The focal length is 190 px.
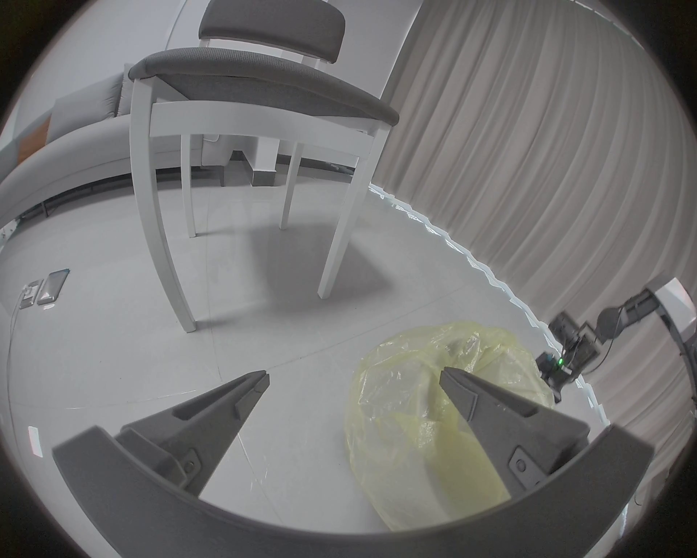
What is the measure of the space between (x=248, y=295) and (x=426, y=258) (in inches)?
32.72

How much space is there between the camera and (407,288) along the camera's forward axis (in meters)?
0.673

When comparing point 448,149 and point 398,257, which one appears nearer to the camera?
point 398,257

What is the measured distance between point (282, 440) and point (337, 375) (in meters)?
0.163

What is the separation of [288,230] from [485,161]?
4.591 feet

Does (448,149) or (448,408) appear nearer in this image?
(448,408)

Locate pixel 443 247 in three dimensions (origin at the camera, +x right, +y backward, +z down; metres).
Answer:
(0.634, -1.183, -0.221)

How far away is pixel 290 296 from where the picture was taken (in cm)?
47.7

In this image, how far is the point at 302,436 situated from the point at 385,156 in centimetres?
205.2

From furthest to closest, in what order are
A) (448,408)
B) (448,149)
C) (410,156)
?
(410,156)
(448,149)
(448,408)

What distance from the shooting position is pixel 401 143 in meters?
1.459

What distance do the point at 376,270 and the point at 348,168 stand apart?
5.747ft

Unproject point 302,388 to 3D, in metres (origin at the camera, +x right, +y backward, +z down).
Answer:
(-0.088, -0.321, 0.204)

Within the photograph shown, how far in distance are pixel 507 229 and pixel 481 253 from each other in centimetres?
24.1

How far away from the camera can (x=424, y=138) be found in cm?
125.6

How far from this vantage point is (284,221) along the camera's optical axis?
683 millimetres

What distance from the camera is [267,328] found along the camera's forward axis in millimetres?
388

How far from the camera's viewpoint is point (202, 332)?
321 millimetres

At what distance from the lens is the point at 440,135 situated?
3.929 ft

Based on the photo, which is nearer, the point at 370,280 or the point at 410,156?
the point at 370,280

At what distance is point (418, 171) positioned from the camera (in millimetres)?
1418

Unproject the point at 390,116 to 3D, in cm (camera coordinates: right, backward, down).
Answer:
(6.3, -22.6, -24.7)

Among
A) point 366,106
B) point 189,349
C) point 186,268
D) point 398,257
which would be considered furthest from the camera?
point 398,257
